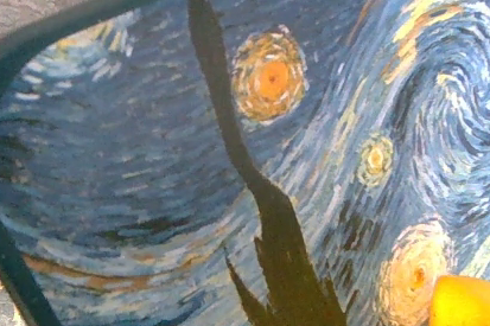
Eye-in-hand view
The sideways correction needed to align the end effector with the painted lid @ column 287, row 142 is 1.2 centimeters right.
